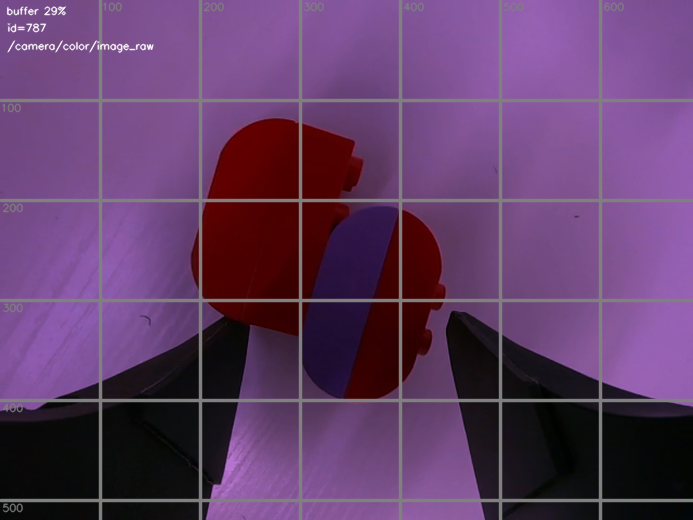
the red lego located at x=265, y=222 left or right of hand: left
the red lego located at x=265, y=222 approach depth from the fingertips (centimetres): 1.3
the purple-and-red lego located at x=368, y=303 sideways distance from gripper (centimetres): right: 0.7
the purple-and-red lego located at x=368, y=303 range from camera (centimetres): 13.4
